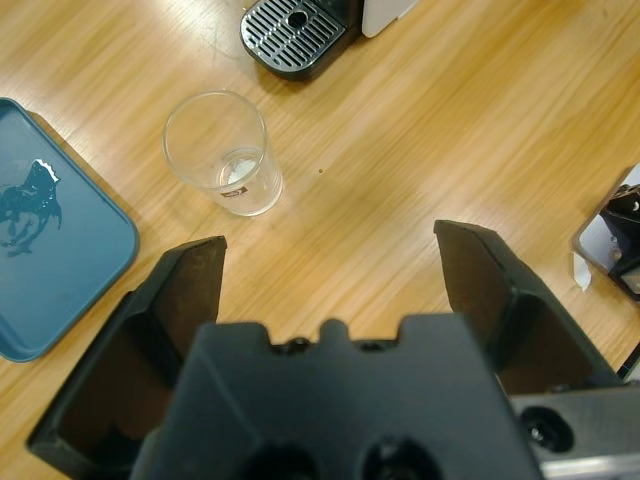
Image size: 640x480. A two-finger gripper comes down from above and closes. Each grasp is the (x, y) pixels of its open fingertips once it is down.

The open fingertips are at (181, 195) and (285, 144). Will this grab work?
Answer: Yes

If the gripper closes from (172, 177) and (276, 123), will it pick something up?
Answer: Yes

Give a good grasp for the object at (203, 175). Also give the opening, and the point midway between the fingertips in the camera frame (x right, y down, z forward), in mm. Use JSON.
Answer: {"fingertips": [[176, 185], [271, 115]], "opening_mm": 90, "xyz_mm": [-78, -83, 226]}

